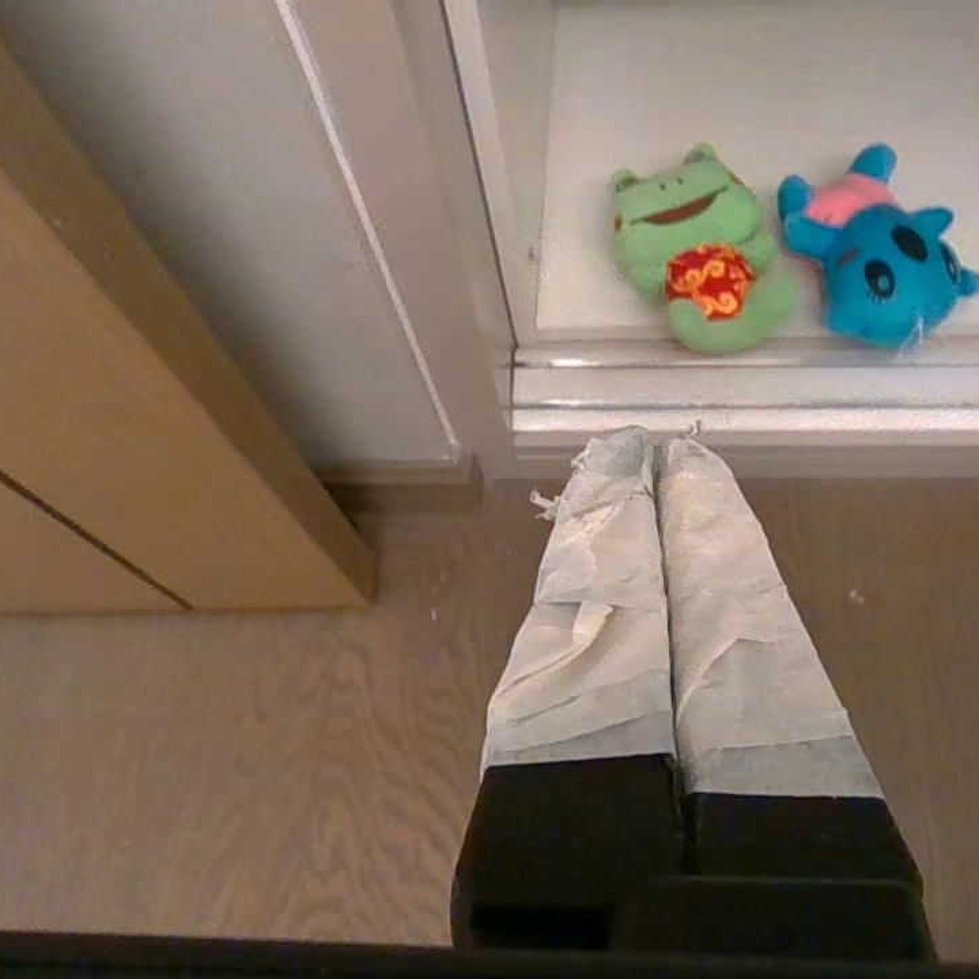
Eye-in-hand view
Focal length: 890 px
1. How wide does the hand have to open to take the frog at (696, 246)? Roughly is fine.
Around 119 mm
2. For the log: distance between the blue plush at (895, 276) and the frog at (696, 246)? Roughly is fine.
Around 157 mm
